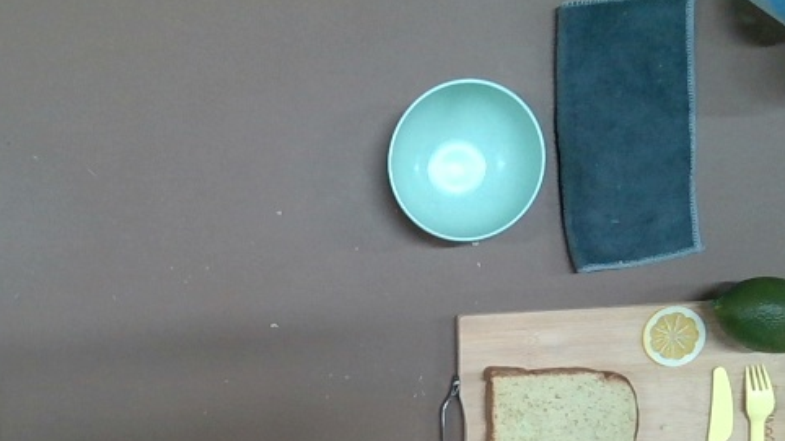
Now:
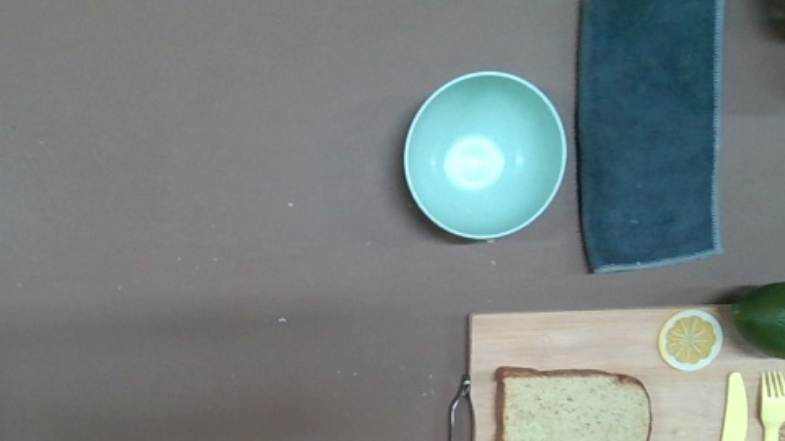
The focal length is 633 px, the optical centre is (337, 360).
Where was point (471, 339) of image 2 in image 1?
[459, 340]
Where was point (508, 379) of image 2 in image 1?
[497, 379]
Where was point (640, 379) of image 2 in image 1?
[626, 376]
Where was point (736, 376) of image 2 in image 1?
[721, 371]
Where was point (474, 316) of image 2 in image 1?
[462, 317]
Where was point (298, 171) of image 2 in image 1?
[286, 180]
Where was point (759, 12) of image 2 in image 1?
[729, 16]
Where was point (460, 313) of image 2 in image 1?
[448, 315]
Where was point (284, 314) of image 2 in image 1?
[275, 320]
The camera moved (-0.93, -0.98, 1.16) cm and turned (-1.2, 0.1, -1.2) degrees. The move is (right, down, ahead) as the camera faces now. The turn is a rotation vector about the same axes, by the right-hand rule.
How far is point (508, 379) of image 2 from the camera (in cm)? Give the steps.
Same point in image 1: (497, 379)
Lens distortion: small
Without the rotation = (497, 379) rotated by (1.2, -0.1, 1.2) degrees = (495, 369)
Disparity in x = 495 − 508 = -13 px
Pixels from centre = 495 − 337 = 158 px
Depth = (focal length × move right − pixels from centre × move ahead) ÷ disparity = (633 × (-0.93) − 158 × 1.16) ÷ (-13) = (-588.69 − 183.28) ÷ (-13) = -771.97 ÷ (-13) = 59.4 cm
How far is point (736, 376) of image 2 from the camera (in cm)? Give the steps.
Same point in image 1: (721, 371)
Lens distortion: small
Without the rotation = (721, 371) rotated by (1.2, -0.1, 1.2) degrees = (719, 366)
Disparity in x = 719 − 736 = -17 px
Pixels from centre = 719 − 337 = 382 px
Depth = (focal length × move right − pixels from centre × move ahead) ÷ disparity = (633 × (-0.93) − 382 × 1.16) ÷ (-17) = (-588.69 − 443.12) ÷ (-17) = -1031.81 ÷ (-17) = 60.7 cm
